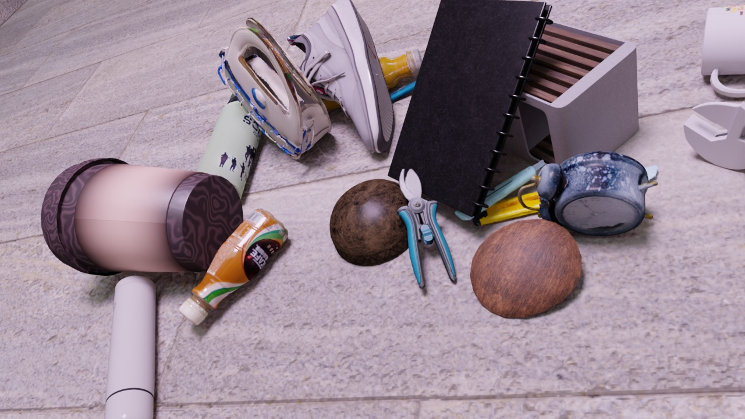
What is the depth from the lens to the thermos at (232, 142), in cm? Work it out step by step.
Opposite edges: (238, 100), (208, 173)
Actual span across the view: about 13.0 cm
Span in the image = sqrt((238 - 208)^2 + (173 - 100)^2) = 79 px
Focal length: about 530 px
Depth = focal length * actual span / span in the image = 530 * 13.0 / 79 = 87.2 cm
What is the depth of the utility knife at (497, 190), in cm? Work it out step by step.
Opposite edges: (458, 217), (545, 164)
Actual span across the view: about 11.7 cm
Span in the image = sqrt((545 - 458)^2 + (217 - 164)^2) = 102 px
Depth = focal length * actual span / span in the image = 530 * 11.7 / 102 = 60.8 cm
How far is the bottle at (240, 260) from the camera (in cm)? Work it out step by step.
Opposite edges: (276, 218), (188, 319)
Actual span across the view: about 17.4 cm
Span in the image = sqrt((276 - 188)^2 + (319 - 218)^2) = 134 px
Depth = focal length * actual span / span in the image = 530 * 17.4 / 134 = 68.8 cm
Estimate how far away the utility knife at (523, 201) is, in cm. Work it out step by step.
Opposite edges: (486, 209), (658, 170)
Actual span across the view: about 19.8 cm
Span in the image = sqrt((658 - 486)^2 + (209 - 170)^2) = 176 px
Depth = focal length * actual span / span in the image = 530 * 19.8 / 176 = 59.6 cm
